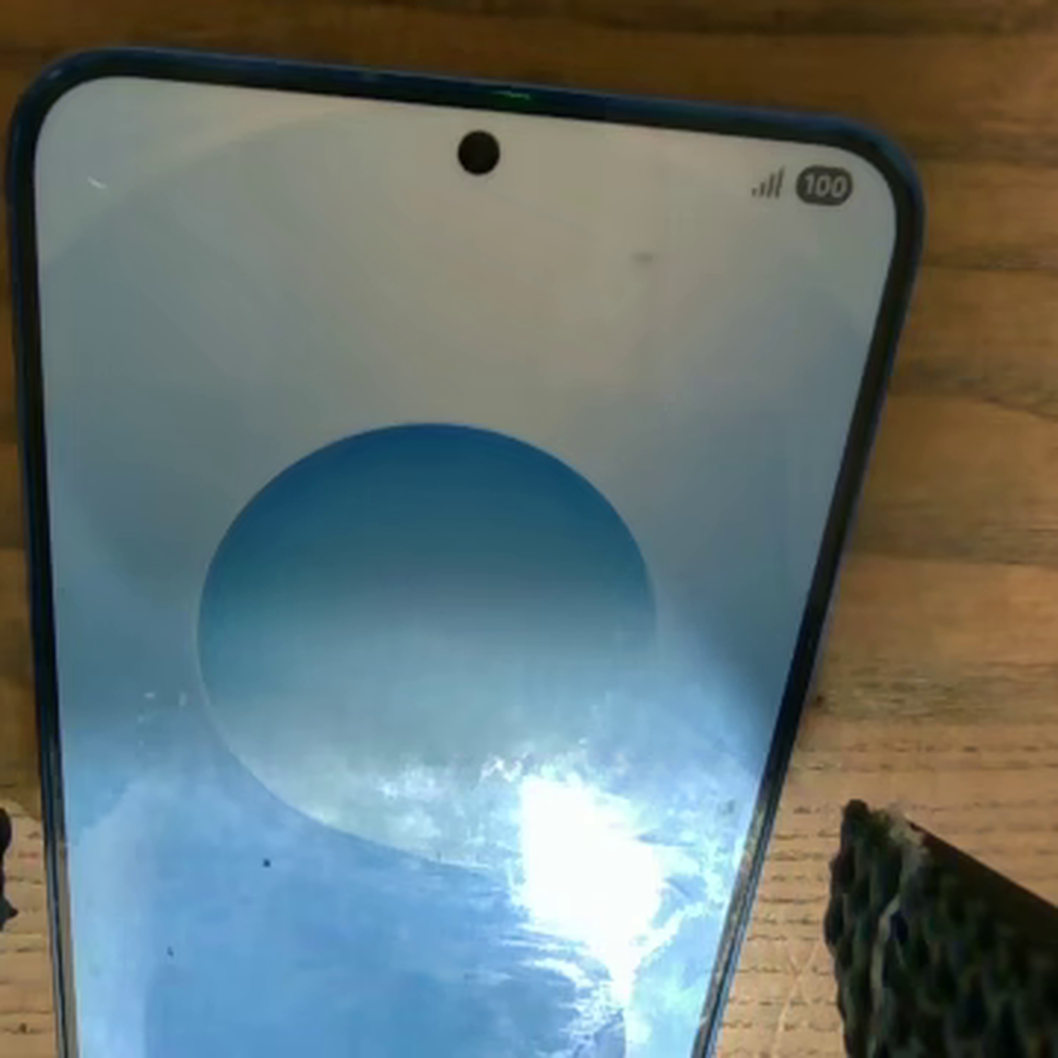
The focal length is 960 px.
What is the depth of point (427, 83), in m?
0.082
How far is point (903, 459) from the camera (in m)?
0.097
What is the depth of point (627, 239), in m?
0.086
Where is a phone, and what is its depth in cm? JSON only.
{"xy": [459, 327], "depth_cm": 8.8}
